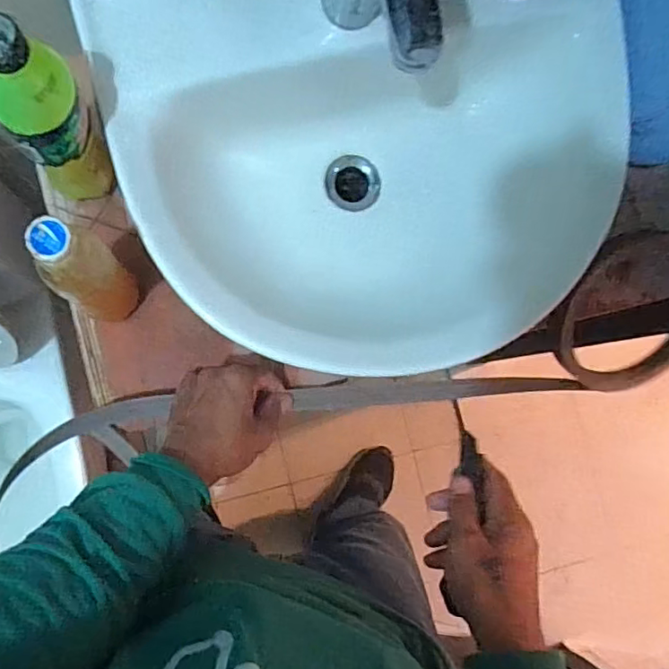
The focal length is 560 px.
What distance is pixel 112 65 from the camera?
0.470 meters

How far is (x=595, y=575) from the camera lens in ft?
4.713

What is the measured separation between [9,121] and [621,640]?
1612mm

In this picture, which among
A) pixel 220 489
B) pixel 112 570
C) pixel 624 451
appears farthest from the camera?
pixel 624 451

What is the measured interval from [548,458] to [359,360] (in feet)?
3.657

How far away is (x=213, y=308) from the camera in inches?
19.31

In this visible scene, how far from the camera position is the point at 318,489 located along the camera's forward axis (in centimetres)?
125.8

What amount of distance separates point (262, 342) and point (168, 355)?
4.71 inches

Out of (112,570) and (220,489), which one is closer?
(112,570)

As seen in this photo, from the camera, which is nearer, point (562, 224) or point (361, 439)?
point (562, 224)

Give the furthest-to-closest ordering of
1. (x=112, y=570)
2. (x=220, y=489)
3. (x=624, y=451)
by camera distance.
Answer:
(x=624, y=451)
(x=220, y=489)
(x=112, y=570)

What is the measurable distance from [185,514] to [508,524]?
0.817 feet

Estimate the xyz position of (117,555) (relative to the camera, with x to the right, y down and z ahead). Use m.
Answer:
(-0.137, 0.139, 0.333)

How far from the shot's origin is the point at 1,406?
3.083 feet

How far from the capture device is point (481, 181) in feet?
2.043

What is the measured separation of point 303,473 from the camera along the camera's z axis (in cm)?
124.9

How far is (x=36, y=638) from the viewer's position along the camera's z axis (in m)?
0.262

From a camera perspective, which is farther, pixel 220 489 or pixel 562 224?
pixel 220 489

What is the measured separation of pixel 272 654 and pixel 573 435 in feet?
4.426

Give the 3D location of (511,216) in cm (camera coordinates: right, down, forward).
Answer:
(17.6, -11.8, 60.5)

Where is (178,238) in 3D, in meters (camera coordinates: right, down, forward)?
(-0.142, -0.085, 0.500)

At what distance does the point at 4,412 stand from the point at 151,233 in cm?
67.2

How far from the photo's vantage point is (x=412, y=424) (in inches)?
51.67
